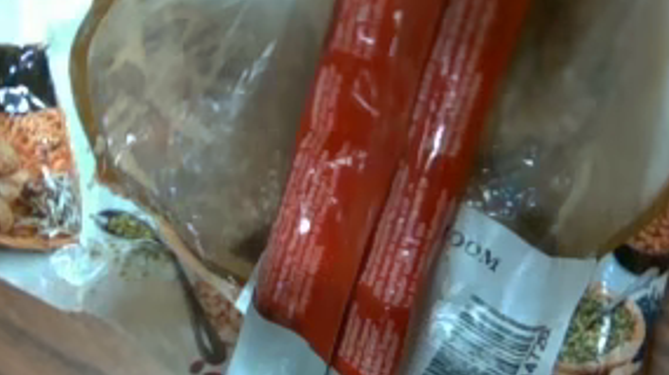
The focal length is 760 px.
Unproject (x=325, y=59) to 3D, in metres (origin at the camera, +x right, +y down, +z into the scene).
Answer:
(-0.001, -0.018, 0.106)

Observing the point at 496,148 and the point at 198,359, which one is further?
the point at 198,359

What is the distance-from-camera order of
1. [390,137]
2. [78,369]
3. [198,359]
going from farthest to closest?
[78,369] → [198,359] → [390,137]

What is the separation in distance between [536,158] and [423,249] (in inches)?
0.78

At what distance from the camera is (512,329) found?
0.11 m

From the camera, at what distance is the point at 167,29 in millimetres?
123

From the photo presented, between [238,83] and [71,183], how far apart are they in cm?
4.1

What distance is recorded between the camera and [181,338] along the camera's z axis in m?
0.13

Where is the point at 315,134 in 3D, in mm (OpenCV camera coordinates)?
(-3, -7, 106)

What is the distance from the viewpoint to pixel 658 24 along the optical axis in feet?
0.32

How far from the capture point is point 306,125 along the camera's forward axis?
108 mm

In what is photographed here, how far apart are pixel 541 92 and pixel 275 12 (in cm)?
4.0

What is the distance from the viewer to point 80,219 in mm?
137

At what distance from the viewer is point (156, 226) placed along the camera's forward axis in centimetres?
12.6

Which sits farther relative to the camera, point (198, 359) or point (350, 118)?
point (198, 359)

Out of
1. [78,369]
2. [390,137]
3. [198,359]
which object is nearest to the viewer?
[390,137]

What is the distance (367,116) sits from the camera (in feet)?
0.33

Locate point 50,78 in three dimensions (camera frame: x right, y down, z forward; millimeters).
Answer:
(-50, -19, 132)

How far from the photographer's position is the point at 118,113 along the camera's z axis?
0.12 m

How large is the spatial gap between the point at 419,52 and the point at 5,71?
77 millimetres

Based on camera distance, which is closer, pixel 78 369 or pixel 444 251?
pixel 444 251
